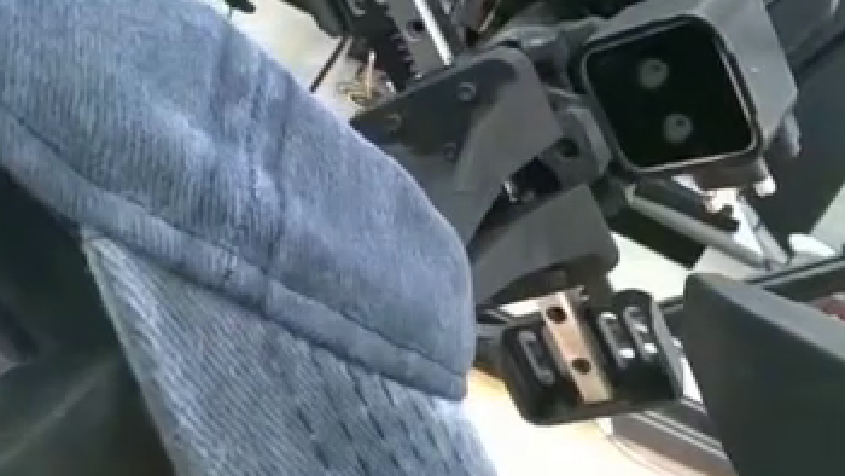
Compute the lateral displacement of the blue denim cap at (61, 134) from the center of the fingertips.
About 40mm to the left.
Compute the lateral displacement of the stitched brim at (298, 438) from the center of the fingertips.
About 18mm to the left.
